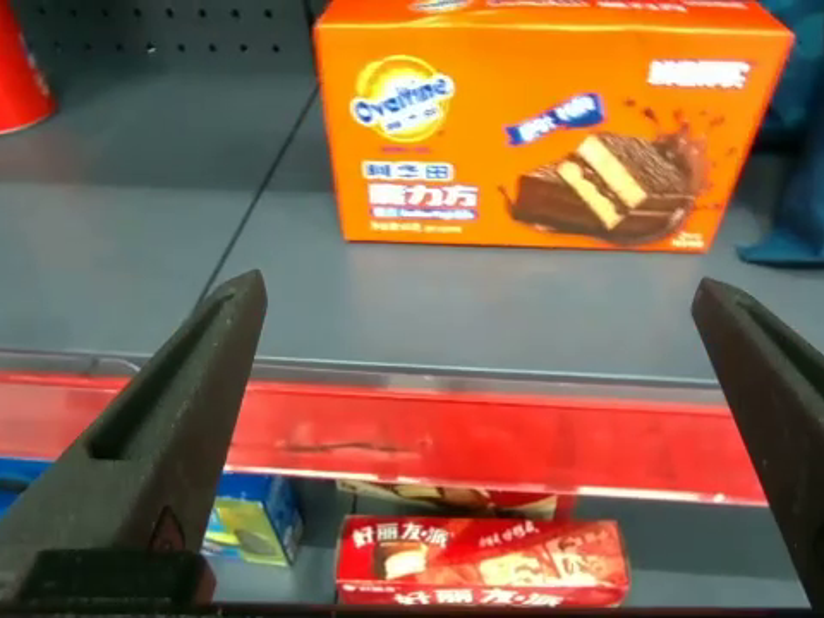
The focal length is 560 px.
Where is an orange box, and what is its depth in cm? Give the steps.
Position in the image: (550, 119)
Edge pixels: (327, 126), (757, 126)
Size in pixels = 757 - 327 = 430 px
True size ≈ 17.8 cm
Distance = focal length · true size / size in pixels = 560 · 17.8 / 430 = 23.2 cm
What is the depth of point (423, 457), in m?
0.231
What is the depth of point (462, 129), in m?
0.237
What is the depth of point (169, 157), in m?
0.339
